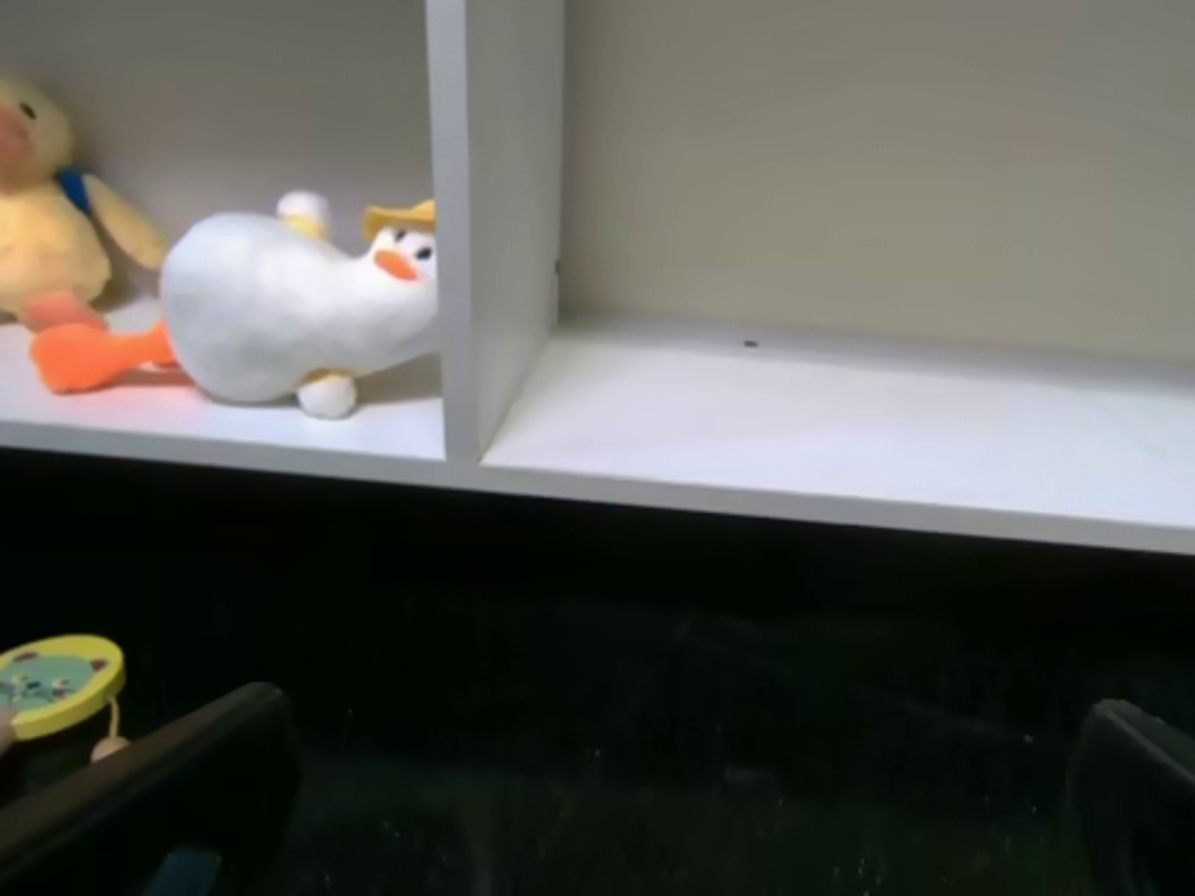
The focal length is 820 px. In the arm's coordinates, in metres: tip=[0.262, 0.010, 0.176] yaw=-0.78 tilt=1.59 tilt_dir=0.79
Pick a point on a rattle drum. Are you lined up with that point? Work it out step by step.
Rattle drum: pixel (31, 690)
Spot straight below the gripper: below the picture
Gap right in the picture ≈ -0.233 m
Gap up in the picture ≈ 0.146 m
Picture right, in the arm's axes = (cos(yaw), sin(yaw)) = (cos(-0.78), sin(-0.78)) = (0.711, -0.703)
Picture up, in the arm's axes = (-sin(yaw), cos(yaw)) = (0.703, 0.711)
Move = gap right × picture right + gap up × picture up = -0.233 × (0.711, -0.703) + 0.146 × (0.703, 0.711) = (-0.063, 0.268) m
Target = tip + move = (0.262, 0.010) + (-0.063, 0.268) = (0.199, 0.278) m
Length of the move = √((-0.063)² + 0.268²) = 0.275 m
Lined up (within 0.02 m)? 0.275 ≥ 0.02, so no
